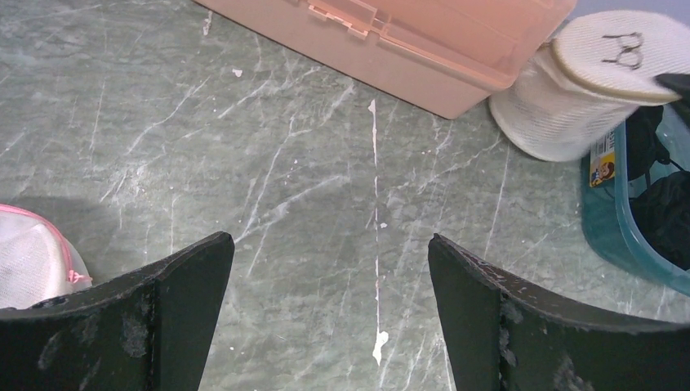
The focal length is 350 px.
Tell me the distance from the viewpoint to point (x=24, y=294).
Answer: Around 22.3 centimetres.
What's the depth of point (x=656, y=222) in this frame?
Answer: Around 47.6 centimetres.
From the camera, how far is point (x=576, y=115)?
Answer: Around 43.2 centimetres.
Which object, point (x=175, y=225) or point (x=325, y=159), has more distance to the camera?
Answer: Point (x=325, y=159).
Is point (x=562, y=217) less than 100 centimetres away from where the picture was taken? True or false?
Answer: True.
